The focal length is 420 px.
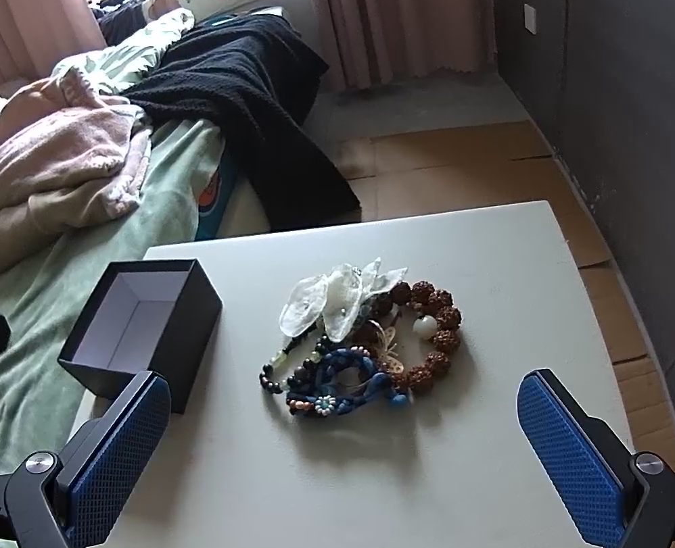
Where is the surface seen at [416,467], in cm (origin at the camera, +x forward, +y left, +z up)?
(24.0, -4.9, -12.3)

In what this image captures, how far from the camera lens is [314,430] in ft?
0.90

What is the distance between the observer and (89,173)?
512mm

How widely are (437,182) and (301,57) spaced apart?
1.802 ft

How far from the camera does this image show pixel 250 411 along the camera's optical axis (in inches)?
11.57

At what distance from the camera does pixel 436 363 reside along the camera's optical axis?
0.891 ft

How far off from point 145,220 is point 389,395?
0.41m

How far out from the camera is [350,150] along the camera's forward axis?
133.1cm

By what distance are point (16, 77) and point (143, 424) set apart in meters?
2.38

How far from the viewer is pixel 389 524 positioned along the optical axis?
0.22 metres

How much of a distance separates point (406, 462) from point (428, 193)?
3.093 feet

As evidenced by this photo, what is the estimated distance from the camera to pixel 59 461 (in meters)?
0.06

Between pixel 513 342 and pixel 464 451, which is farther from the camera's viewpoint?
pixel 513 342

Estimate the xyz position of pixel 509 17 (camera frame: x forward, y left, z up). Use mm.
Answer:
(1181, -612, 905)

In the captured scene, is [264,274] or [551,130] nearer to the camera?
[264,274]

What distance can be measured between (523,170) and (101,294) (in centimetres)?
110.3

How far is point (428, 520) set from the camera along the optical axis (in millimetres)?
215

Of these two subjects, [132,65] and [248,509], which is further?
[132,65]

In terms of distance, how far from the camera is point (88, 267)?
1.504 feet

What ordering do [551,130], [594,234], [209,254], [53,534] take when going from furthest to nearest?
1. [551,130]
2. [594,234]
3. [209,254]
4. [53,534]

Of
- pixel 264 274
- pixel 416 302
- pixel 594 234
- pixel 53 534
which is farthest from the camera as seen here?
pixel 594 234

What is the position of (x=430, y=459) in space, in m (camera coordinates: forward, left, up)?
(0.242, -0.059, -0.119)

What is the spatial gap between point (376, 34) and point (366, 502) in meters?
1.55
